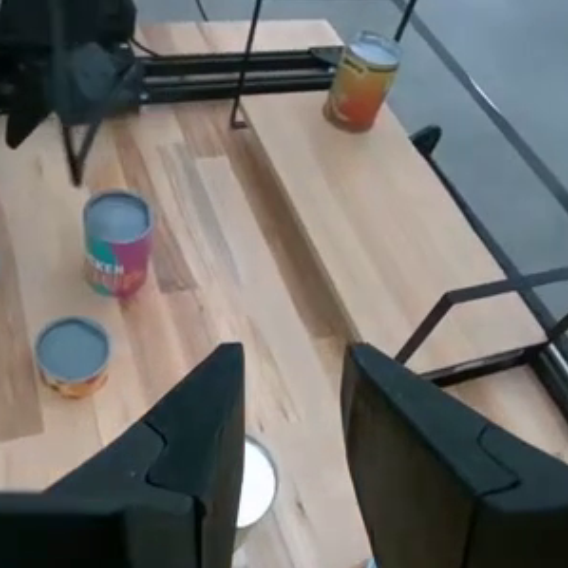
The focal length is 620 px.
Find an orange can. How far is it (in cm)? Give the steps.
Pixel: (367, 71)
Endpoints: (347, 130), (378, 35)
Size in the image = sqrt((378 - 347)^2 + (130 - 35)^2) = 100 px
Physical size ≈ 11.6 cm
Distance from the camera = focal length * physical size / size in the image = 620 * 11.6 / 100 = 71.9 cm
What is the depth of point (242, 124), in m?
0.802
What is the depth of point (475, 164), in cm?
230.4
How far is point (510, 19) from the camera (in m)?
3.078
